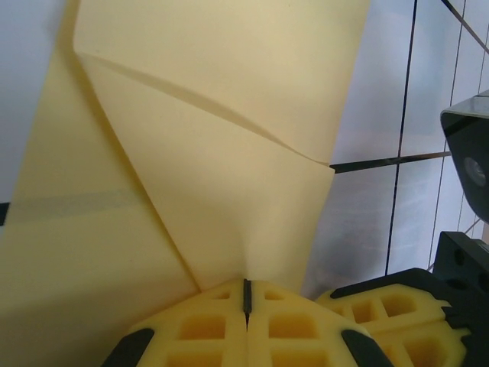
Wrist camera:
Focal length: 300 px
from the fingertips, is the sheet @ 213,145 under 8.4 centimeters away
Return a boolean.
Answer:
true
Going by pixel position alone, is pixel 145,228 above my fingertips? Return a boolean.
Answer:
true
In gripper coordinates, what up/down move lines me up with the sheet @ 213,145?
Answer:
4.6 centimeters up
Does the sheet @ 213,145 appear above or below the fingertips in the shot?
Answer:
above
